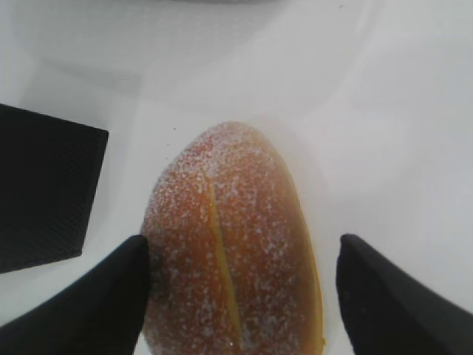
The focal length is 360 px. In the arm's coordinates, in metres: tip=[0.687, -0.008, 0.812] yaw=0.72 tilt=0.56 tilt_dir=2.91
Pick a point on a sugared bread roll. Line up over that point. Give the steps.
Sugared bread roll: at (230, 259)
Going straight down, the gripper lands at: (243, 261)
Offset right in the image ≈ 0.001 m
Offset up in the image ≈ 0.003 m
Image right, in the arm's axes = (cos(yaw), sin(yaw)) = (cos(0.72), sin(0.72)) = (0.752, 0.659)
Image up, in the arm's axes = (-sin(yaw), cos(yaw)) = (-0.659, 0.752)
Move = offset right * image right + offset up * image up = 0.001 * (0.752, 0.659) + 0.003 * (-0.659, 0.752) = (-0.001, 0.003) m
Target = tip + move = (0.687, -0.008) + (-0.001, 0.003) = (0.686, -0.005) m
Distance to move = sqrt((-0.001)^2 + 0.003^2) = 0.003 m
Lined up before moving (within 0.02 m)? 0.003 < 0.02, so yes
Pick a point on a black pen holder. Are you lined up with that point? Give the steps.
Black pen holder: at (37, 186)
Going straight down, the gripper lands at: (243, 261)
Offset right in the image ≈ -0.105 m
Offset up in the image ≈ 0.024 m
Image right, in the arm's axes = (cos(yaw), sin(yaw)) = (cos(0.72), sin(0.72)) = (0.752, 0.659)
Image up, in the arm's axes = (-sin(yaw), cos(yaw)) = (-0.659, 0.752)
Move = offset right * image right + offset up * image up = -0.105 * (0.752, 0.659) + 0.024 * (-0.659, 0.752) = (-0.095, -0.051) m
Target = tip + move = (0.687, -0.008) + (-0.095, -0.051) = (0.592, -0.059) m
Distance to move = sqrt((-0.095)^2 + (-0.051)^2) = 0.108 m
Lined up (within 0.02 m)? 0.108 >= 0.02, so no
